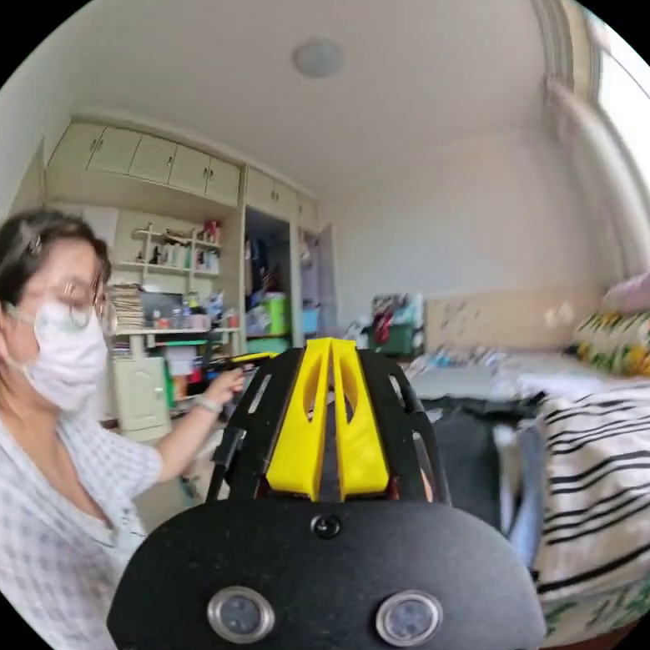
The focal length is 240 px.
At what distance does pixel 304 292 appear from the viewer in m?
3.496

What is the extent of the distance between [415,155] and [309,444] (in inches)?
142.54

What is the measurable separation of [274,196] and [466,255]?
100.52 inches

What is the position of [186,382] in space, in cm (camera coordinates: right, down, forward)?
(-151.2, 59.2, 226.2)

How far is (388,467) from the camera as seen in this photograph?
2.32 inches

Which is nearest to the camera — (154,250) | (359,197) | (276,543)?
(276,543)

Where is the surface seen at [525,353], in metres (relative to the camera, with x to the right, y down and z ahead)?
(2.031, 0.237, 1.862)

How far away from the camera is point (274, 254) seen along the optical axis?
3.271m

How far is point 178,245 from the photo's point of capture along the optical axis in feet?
8.029

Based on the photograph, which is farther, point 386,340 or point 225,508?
point 386,340

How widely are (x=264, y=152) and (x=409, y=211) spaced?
2.009 metres

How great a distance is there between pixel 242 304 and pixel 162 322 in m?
0.895

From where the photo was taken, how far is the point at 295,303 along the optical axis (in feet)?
9.999

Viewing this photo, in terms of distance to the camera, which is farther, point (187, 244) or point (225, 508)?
point (187, 244)

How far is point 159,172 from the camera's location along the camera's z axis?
6.354 feet

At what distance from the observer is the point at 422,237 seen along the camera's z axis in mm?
2631

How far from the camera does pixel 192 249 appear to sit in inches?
100.84

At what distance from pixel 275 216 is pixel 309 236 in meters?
0.682

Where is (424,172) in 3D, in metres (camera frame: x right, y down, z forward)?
(1.244, -1.983, 2.544)

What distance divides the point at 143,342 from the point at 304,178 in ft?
9.851

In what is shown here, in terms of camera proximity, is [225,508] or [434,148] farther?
[434,148]

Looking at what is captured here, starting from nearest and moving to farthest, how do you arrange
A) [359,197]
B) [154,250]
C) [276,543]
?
[276,543], [154,250], [359,197]

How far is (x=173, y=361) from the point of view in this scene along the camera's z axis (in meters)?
2.174
